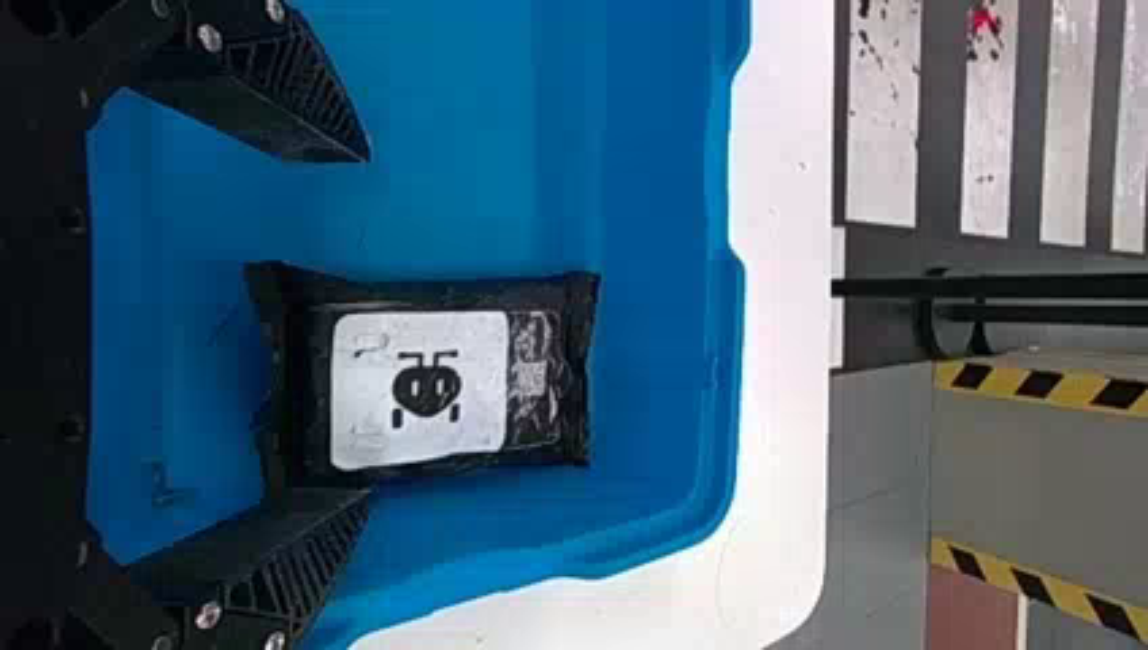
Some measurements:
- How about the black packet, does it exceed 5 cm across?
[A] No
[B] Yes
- B
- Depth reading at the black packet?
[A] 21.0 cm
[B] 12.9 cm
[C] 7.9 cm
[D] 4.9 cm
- A
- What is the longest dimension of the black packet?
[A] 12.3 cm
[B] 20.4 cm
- A
